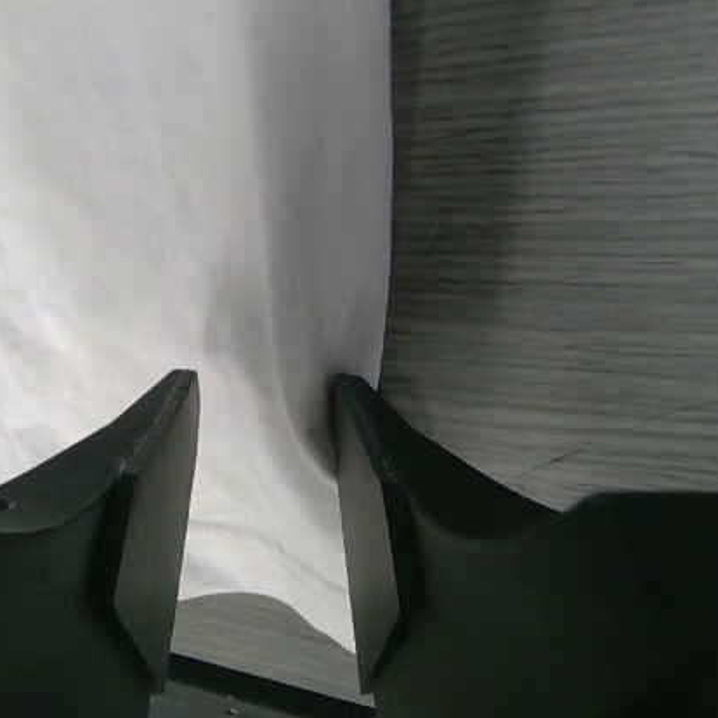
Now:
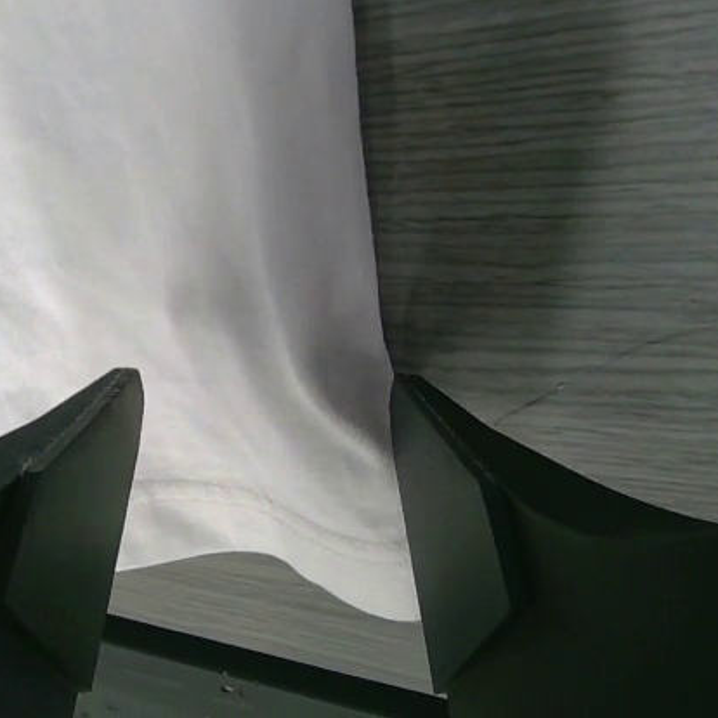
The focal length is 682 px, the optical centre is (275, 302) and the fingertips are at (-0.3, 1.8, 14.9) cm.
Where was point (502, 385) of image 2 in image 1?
[527, 442]
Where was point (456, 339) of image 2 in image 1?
[482, 396]
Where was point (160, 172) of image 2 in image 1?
[187, 230]
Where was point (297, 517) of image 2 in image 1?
[308, 571]
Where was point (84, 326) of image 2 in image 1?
[100, 371]
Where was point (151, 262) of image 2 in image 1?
[172, 315]
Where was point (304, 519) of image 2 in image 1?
[315, 573]
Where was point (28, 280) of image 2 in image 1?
[44, 323]
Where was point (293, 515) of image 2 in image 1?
[304, 568]
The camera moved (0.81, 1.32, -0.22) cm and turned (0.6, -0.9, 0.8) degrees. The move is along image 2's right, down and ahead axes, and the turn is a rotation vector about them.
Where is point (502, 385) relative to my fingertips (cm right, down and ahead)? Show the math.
In image 1: (527, 442)
Lens distortion: small
Without the rotation = (527, 442) rotated by (-0.6, 0.9, -0.8) degrees = (542, 447)
Disparity in y = 447 − 385 = 62 px
Pixels from centre = 447 − 302 = 145 px
Depth = (focal length × move down − pixels from centre × move ahead) ÷ disparity = (682 × 1.32 − 145 × (-0.22)) ÷ 62 = (900.24 − (-31.9)) ÷ 62 = 932.14 ÷ 62 = 15.0 cm
Right of the camera = (x − centre x) × depth ÷ focal length = (502 − 275) × 15.0 ÷ 682 = 5.0 cm
Down from the camera = (y − centre y) × depth ÷ focal length = (385 − 302) × 15.0 ÷ 682 = 1.8 cm
From the fingertips = (right, down, depth) − fingertips = (5.0, 1.8, 15.0) − (-0.3, 1.8, 14.9) = (5.3, 0.0, 0.1) cm
Between the fingers? no
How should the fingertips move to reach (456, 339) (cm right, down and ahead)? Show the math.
In image 1: (482, 396)
Lens distortion: small
Without the rotation = (482, 396) rotated by (-0.6, 0.9, -0.8) degrees = (495, 401)
Disparity in y = 401 − 339 = 62 px
Pixels from centre = 401 − 302 = 99 px
Depth = (focal length × move down − pixels from centre × move ahead) ÷ disparity = (682 × 1.32 − 99 × (-0.22)) ÷ 62 = (900.24 − (-21.78)) ÷ 62 = 922.02 ÷ 62 = 14.9 cm
Right of the camera = (x − centre x) × depth ÷ focal length = (456 − 275) × 14.9 ÷ 682 = 4.0 cm
Down from the camera = (y − centre y) × depth ÷ focal length = (339 − 302) × 14.9 ÷ 682 = 0.8 cm
From the fingertips = (right, down, depth) − fingertips = (4.0, 0.8, 14.9) − (-0.3, 1.8, 14.9) = (4.3, -1.0, 0.0) cm
Between the fingers? maybe
